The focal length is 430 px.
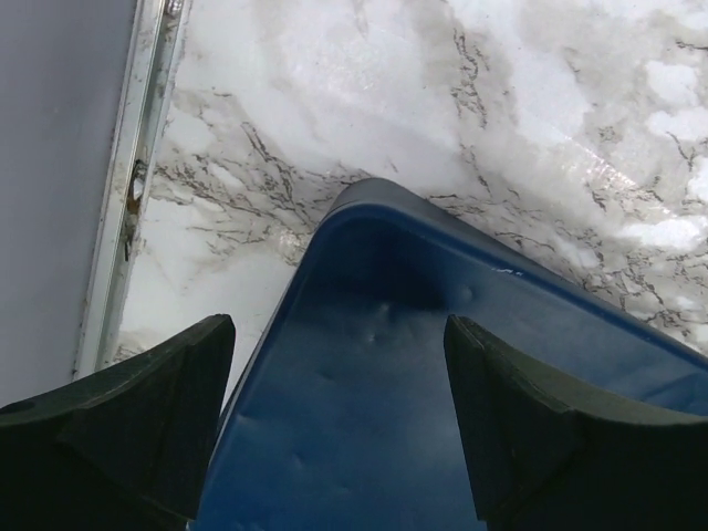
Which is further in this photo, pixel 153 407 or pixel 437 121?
pixel 437 121

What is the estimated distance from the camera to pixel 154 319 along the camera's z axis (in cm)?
25.2

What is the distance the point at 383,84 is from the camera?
0.639ft

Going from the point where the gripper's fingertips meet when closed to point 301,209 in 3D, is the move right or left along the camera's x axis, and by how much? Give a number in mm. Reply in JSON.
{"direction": "left", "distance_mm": 22}

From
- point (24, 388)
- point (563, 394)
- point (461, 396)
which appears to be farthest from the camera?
point (24, 388)

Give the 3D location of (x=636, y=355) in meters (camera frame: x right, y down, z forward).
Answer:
(0.106, 0.032, 0.162)

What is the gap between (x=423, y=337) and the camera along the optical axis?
166 millimetres

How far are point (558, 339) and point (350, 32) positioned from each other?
0.154 m

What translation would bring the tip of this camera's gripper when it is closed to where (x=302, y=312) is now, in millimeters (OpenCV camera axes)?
(-14, -3, 16)

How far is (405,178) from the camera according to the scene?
209 millimetres

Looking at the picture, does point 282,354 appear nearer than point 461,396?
No

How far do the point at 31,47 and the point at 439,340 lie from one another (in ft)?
0.675

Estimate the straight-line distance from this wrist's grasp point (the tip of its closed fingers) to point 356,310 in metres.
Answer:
0.016

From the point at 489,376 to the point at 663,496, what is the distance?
0.168 ft

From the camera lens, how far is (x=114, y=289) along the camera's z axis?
0.867 ft

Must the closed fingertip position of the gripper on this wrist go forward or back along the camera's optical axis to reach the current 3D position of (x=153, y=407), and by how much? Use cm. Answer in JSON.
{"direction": "back", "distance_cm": 5.9}

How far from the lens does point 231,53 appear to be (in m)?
0.196

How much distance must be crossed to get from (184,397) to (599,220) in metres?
0.196

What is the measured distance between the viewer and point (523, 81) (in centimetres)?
18.9

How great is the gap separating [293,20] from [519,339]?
6.47 inches

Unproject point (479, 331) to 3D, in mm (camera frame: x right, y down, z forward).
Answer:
(35, 17, 124)

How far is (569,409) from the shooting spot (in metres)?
0.068

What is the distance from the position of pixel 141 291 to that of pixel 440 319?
0.176 metres

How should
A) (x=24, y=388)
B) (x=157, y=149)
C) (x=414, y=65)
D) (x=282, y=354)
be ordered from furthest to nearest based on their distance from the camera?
(x=24, y=388), (x=157, y=149), (x=414, y=65), (x=282, y=354)

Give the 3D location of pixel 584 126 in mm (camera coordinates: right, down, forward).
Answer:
(102, -65, 193)

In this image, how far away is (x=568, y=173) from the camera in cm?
20.0

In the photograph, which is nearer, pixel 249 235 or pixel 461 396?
pixel 461 396
